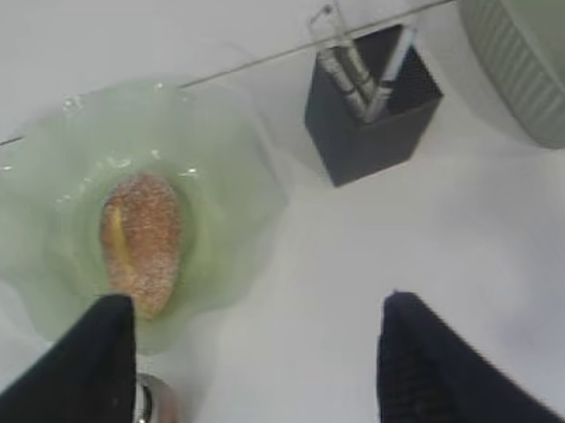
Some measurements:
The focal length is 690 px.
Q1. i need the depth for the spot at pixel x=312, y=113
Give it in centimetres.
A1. roughly 58.0 cm

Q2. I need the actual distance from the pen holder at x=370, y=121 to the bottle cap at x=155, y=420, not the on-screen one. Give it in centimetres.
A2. roughly 28.1 cm

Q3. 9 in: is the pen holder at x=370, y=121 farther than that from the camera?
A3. yes

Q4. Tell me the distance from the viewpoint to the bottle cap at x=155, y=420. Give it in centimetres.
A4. roughly 39.8 cm

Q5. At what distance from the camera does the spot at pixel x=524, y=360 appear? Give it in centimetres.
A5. roughly 54.6 cm

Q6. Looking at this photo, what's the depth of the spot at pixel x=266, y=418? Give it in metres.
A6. roughly 0.520 m

